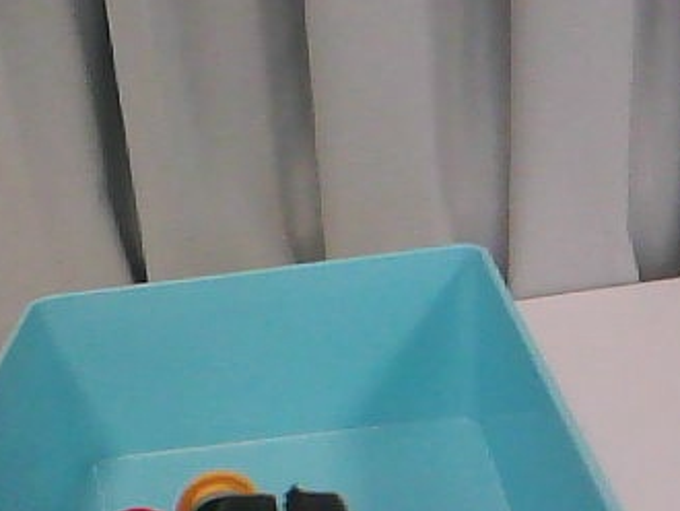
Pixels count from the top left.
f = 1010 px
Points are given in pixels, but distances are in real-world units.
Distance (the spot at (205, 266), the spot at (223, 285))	13.8 cm
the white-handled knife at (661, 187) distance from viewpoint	no white-handled knife visible
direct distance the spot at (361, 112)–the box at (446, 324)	15.9 cm
